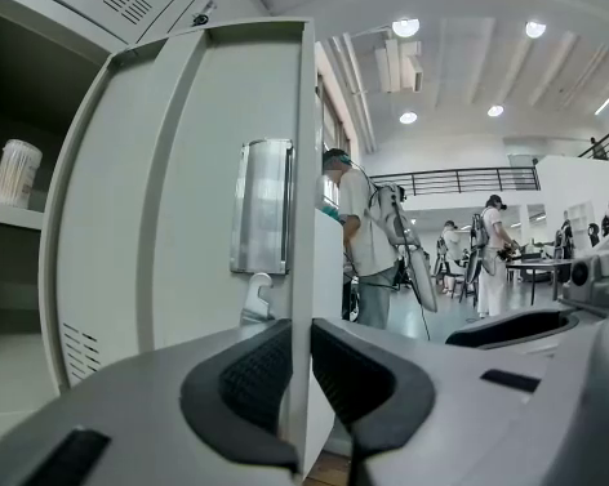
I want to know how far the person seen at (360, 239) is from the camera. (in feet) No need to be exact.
Around 3 ft.

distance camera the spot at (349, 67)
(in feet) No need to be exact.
Around 9 ft.

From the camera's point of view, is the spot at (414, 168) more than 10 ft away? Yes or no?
Yes.

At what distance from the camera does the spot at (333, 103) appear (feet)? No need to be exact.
Around 12 ft.

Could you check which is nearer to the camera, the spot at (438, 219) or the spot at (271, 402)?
The spot at (271, 402).

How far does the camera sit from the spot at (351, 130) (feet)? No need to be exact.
Around 14 ft.

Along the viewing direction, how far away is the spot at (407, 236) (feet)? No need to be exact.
Around 3 ft.

